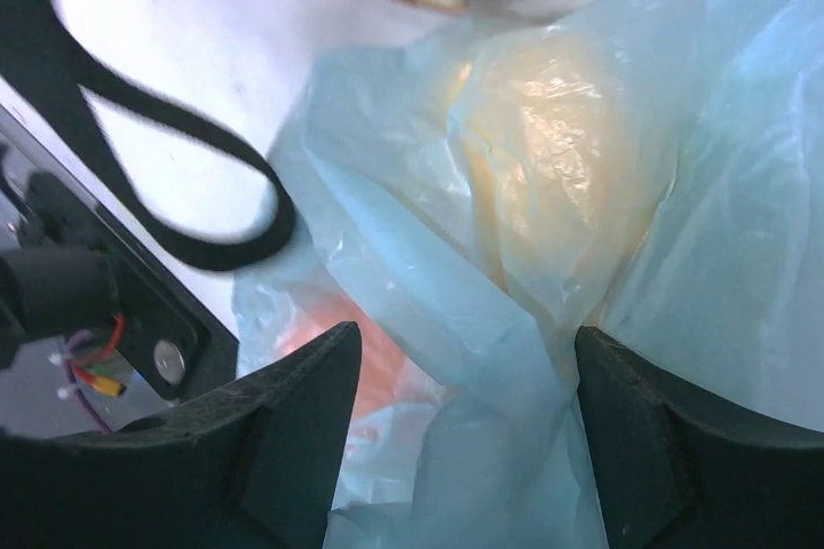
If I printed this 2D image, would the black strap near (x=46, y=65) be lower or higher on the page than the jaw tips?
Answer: higher
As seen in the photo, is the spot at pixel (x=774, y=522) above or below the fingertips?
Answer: below
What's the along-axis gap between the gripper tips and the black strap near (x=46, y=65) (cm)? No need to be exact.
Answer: approximately 26 cm
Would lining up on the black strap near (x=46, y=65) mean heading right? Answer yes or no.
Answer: no
